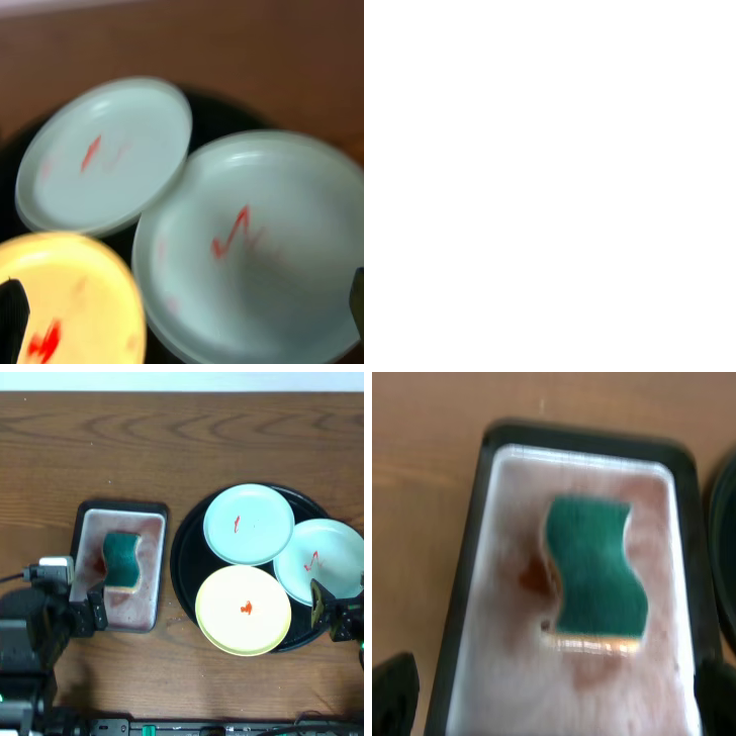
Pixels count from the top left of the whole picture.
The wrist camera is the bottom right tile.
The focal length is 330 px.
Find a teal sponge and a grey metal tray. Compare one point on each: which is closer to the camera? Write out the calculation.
Teal sponge: pixel (594, 566), depth: about 24.8 cm
Grey metal tray: pixel (580, 468), depth: about 31.5 cm
Depths: 24.8 < 31.5
Answer: teal sponge
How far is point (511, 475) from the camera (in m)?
0.298
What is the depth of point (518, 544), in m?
0.274
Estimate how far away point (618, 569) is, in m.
0.251
